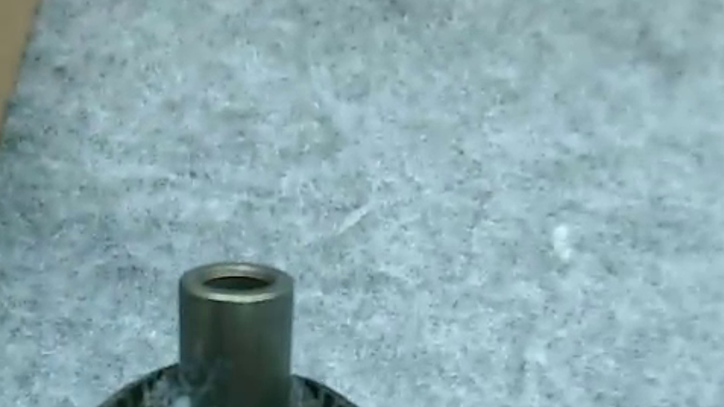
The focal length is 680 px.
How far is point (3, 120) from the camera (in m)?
0.189
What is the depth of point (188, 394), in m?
0.110
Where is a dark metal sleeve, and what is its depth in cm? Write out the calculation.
Position in the image: (234, 304)
Edges: (181, 380), (290, 380)
Span in the image = 290 - 181 = 109 px
True span ≈ 1.8 cm
Depth = focal length * true span / span in the image = 680 * 1.8 / 109 = 11.2 cm
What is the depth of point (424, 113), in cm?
18.6
